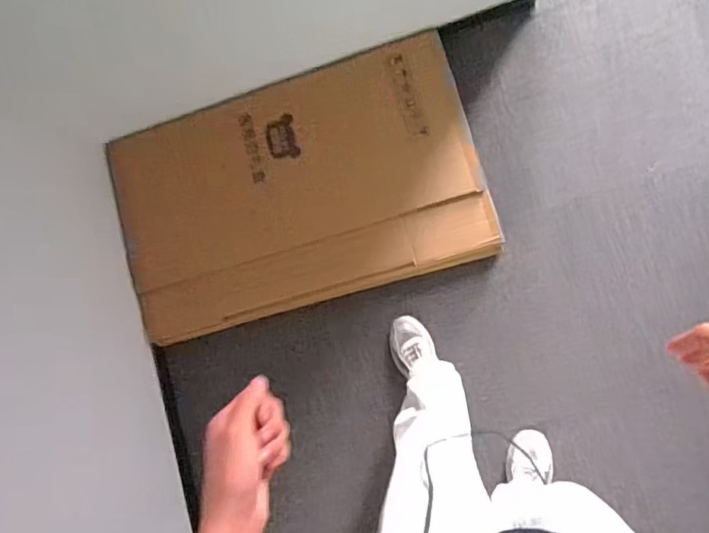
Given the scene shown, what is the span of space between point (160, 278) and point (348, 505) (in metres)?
0.753

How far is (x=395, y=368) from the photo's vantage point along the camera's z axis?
4.394ft

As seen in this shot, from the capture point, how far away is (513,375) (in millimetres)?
1316

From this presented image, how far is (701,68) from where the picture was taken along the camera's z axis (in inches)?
52.66

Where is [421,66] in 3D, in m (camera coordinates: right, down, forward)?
(0.170, -0.511, 1.330)

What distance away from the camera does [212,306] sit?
1.383 meters

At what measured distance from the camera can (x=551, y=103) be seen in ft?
4.506

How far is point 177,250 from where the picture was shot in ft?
4.499

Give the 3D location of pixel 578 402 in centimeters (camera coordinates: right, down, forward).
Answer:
(55.7, 33.8, 129.3)

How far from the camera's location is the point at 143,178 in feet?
4.490

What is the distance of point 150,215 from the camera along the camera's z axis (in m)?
1.362

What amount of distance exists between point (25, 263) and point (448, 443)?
81.9cm

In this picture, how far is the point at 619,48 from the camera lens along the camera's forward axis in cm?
135.8

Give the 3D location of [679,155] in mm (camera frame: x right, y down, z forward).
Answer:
(825, -281, 1319)

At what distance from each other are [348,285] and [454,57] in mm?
666

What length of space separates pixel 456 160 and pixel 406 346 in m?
0.477

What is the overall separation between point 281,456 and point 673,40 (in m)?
1.467

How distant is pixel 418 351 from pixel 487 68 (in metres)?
0.771
